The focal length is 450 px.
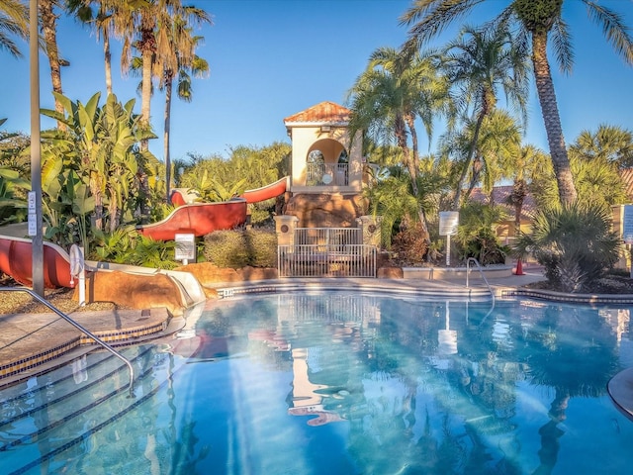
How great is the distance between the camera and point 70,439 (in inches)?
171

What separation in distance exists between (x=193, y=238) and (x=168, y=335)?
5.42 metres

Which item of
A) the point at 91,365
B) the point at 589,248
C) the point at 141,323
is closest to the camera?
the point at 91,365

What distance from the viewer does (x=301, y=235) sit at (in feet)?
56.8

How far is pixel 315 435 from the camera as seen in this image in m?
4.55

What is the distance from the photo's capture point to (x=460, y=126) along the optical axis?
53.6 ft

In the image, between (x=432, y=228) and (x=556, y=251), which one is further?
(x=432, y=228)

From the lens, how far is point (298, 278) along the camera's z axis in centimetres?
1448

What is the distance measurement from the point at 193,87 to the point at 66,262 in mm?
18563

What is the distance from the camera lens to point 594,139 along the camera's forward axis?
23.7 meters

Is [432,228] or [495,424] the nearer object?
[495,424]

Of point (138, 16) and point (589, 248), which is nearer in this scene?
point (589, 248)

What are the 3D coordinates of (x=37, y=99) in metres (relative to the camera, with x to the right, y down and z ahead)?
(-5.57, -2.75, 8.95)

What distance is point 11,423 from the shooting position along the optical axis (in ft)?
15.0

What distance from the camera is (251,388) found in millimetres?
5816

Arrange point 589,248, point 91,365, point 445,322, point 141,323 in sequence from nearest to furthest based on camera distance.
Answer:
point 91,365 < point 141,323 < point 445,322 < point 589,248

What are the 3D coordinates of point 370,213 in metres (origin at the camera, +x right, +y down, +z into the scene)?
(2.14, -0.96, 17.78)

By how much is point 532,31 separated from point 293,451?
13.4 metres

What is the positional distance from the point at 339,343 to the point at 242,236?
24.9 ft

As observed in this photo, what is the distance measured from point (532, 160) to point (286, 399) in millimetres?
25104

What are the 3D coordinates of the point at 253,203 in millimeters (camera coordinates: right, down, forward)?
(-3381, -1837, 24156)

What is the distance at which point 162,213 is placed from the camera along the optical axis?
1625 cm

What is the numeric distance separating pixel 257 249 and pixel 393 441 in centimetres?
1074
